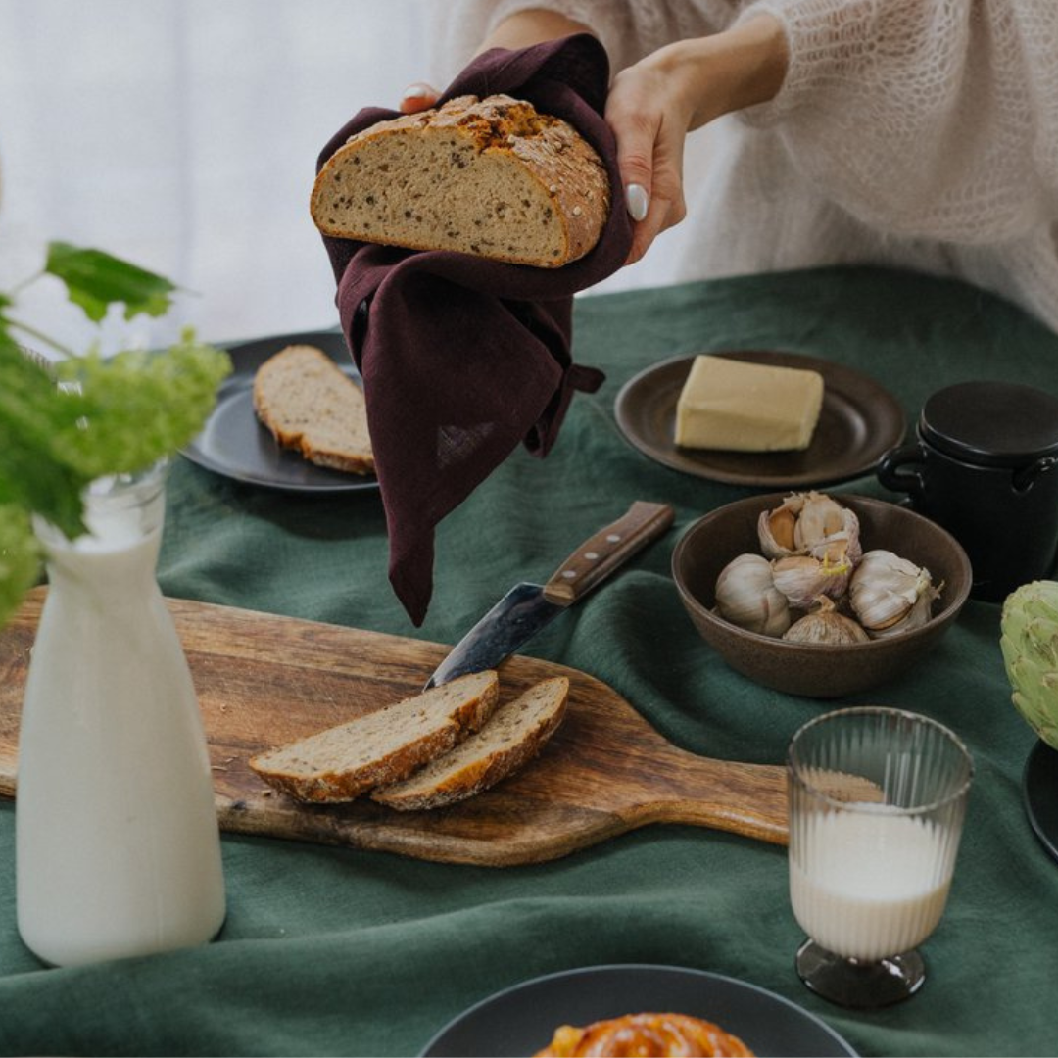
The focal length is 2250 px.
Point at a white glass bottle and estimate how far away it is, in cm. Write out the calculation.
Location: (114, 750)
Edge pixels: (109, 479), (114, 957)
Apparent size = √((114 - 109)² + (957 - 479)²) = 478 px
Actual size ≈ 21.9 cm
Distance = focal length · actual size / apparent size = 2250 · 21.9 / 478 = 103.1 cm
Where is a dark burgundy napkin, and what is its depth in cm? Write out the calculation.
Location: (470, 326)
Edge pixels: (398, 597), (558, 42)
Apparent size = √((558 - 398)² + (597 - 42)²) = 578 px
Actual size ≈ 33.4 cm
Distance = focal length · actual size / apparent size = 2250 · 33.4 / 578 = 130.0 cm
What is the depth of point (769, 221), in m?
1.811
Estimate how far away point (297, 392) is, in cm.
155.9
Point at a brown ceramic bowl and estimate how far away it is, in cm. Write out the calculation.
Location: (811, 656)
Edge pixels: (680, 595), (964, 601)
Apparent size = √((964 - 680)² + (601 - 595)²) = 284 px
Actual size ≈ 15.9 cm
Distance = focal length · actual size / apparent size = 2250 · 15.9 / 284 = 126.0 cm
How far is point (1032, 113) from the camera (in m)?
1.591
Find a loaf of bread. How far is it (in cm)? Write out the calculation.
Location: (468, 184)
Edge pixels: (316, 180), (608, 188)
Apparent size = √((608 - 316)² + (188 - 180)²) = 292 px
Actual size ≈ 17.0 cm
Distance = focal length · actual size / apparent size = 2250 · 17.0 / 292 = 131.0 cm
